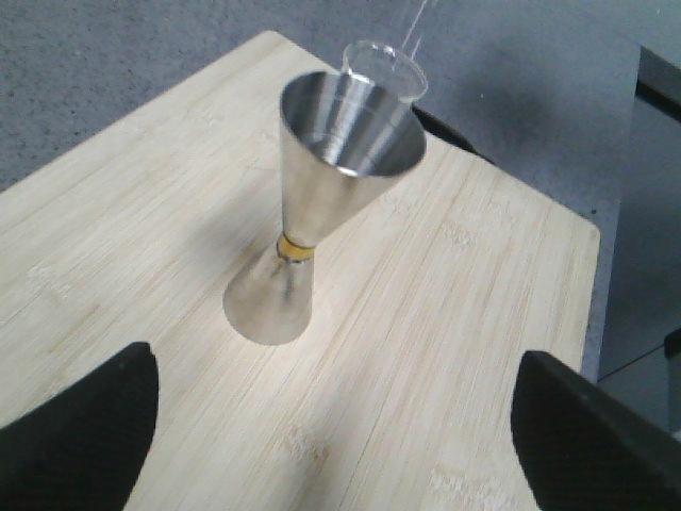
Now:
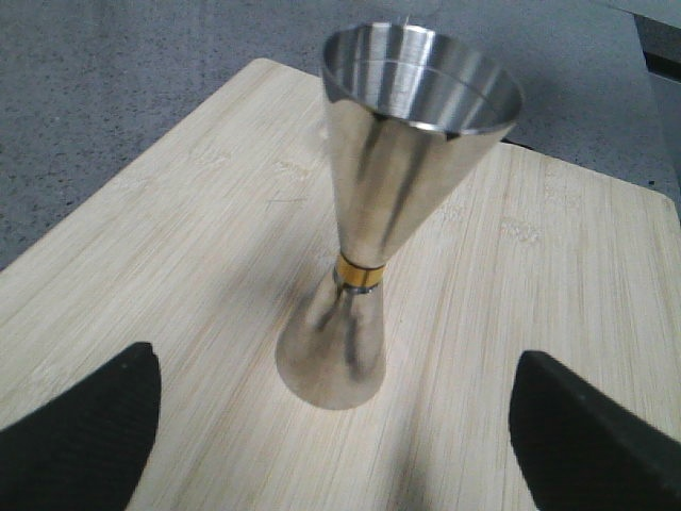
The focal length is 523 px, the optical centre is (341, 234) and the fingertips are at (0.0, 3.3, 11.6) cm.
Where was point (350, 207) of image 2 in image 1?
[291, 204]
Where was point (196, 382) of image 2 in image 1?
[157, 302]
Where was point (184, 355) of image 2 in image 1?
[151, 279]
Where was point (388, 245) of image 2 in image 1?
[318, 235]
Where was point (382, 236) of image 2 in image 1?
[313, 229]
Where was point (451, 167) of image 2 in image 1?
[362, 195]
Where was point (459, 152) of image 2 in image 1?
[367, 187]
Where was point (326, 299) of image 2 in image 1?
[268, 262]
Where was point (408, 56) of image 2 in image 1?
[352, 97]
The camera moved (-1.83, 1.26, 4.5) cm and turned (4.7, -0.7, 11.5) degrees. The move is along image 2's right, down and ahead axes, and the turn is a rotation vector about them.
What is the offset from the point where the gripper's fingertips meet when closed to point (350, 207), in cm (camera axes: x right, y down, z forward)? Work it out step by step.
Match in image 1: (291, 204)
Lens distortion: small
Without the rotation = (291, 204) rotated by (-4.7, 0.7, -11.5) degrees = (297, 257)
Disparity in x = 297 - 350 = -53 px
Pixels from centre = 297 - 341 = -44 px
Depth = (focal length * move right - pixels from centre * move ahead) / disparity = (523 * (-1.83) - (-44) * 4.5) / (-53) = (-957.09 - (-198)) / (-53) = -759.09 / (-53) = 14.3 cm
Right of the camera = (x - centre x) * depth / focal length = (350 - 341) * 14.3 / 523 = 0.2 cm
Down from the camera = (y - centre y) * depth / focal length = (207 - 234) * 14.3 / 523 = -0.7 cm
From the fingertips = (right, down, depth) - fingertips = (0.2, -0.7, 14.3) - (0.0, 3.3, 11.6) = (0.2, -4.0, 2.7) cm
Would the fingertips close on that exact spot? no
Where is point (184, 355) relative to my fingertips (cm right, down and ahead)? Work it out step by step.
Match in image 1: (151, 279)
Lens distortion: small
Without the rotation = (151, 279) rotated by (-4.7, 0.7, -11.5) degrees = (173, 359)
Disparity in x = 173 - 184 = -11 px
Pixels from centre = 173 - 341 = -168 px
Depth = (focal length * move right - pixels from centre * move ahead) / disparity = (523 * (-1.83) - (-168) * 4.5) / (-11) = (-957.09 - (-756)) / (-11) = -201.09 / (-11) = 18.3 cm
Right of the camera = (x - centre x) * depth / focal length = (184 - 341) * 18.3 / 523 = -5.5 cm
Down from the camera = (y - centre y) * depth / focal length = (355 - 234) * 18.3 / 523 = 4.2 cm
From the fingertips = (right, down, depth) - fingertips = (-5.5, 4.2, 18.3) - (0.0, 3.3, 11.6) = (-5.5, 0.9, 6.7) cm
Would the fingertips close on that exact spot? no
